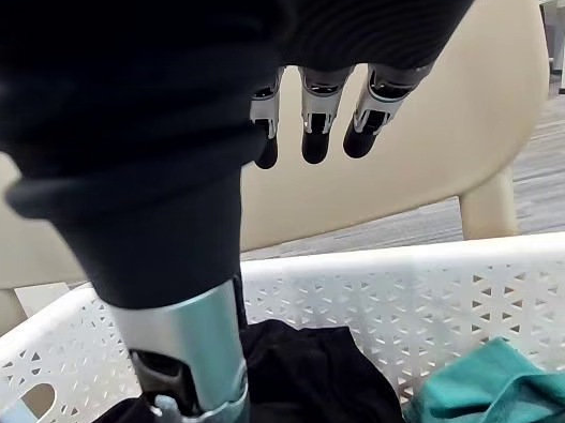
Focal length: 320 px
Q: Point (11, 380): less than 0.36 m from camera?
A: yes
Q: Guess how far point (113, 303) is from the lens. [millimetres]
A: 60
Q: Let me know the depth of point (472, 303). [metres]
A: 0.190
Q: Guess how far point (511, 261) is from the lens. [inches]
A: 7.1
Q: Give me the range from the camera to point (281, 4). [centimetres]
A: 5.4
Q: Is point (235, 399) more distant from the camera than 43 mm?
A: yes
